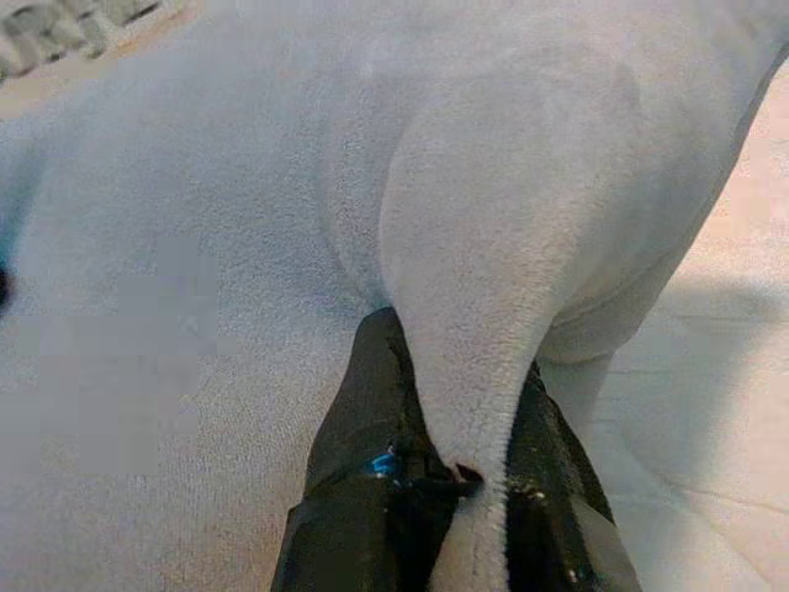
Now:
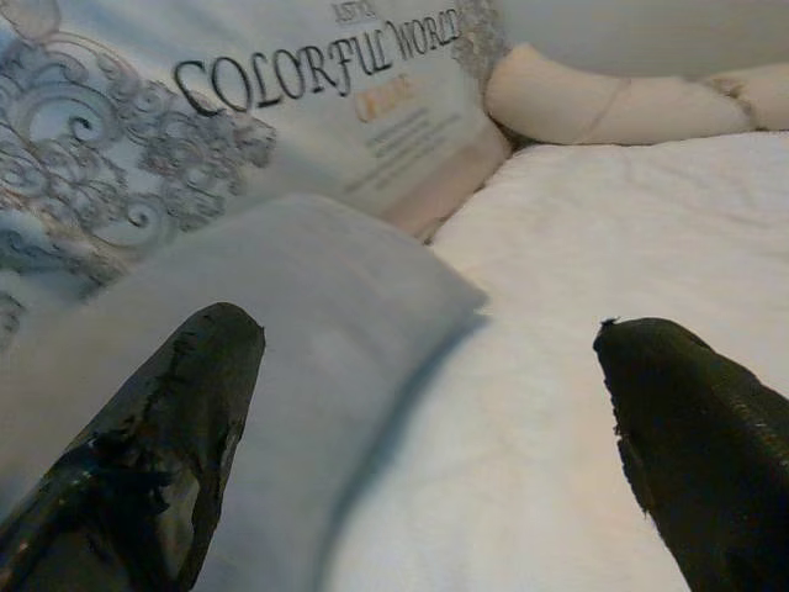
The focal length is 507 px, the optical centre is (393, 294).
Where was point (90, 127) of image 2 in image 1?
out of view
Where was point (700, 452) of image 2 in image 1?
on the gripper
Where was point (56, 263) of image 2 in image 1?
out of view
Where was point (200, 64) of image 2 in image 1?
out of view
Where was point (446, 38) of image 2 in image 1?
out of view
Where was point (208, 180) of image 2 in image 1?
out of view
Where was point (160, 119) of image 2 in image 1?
out of view
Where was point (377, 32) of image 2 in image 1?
out of view
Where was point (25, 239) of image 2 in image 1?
out of view
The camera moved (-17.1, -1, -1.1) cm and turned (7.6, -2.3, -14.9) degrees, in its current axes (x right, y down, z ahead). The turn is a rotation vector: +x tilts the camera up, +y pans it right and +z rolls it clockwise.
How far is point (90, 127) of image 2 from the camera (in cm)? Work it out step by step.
In image 1: out of view, so can't triangulate
Depth ≈ 39.9 cm
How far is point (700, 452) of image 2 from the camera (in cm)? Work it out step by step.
In image 1: it moves with the camera, so can't triangulate
Depth ≈ 7.1 cm
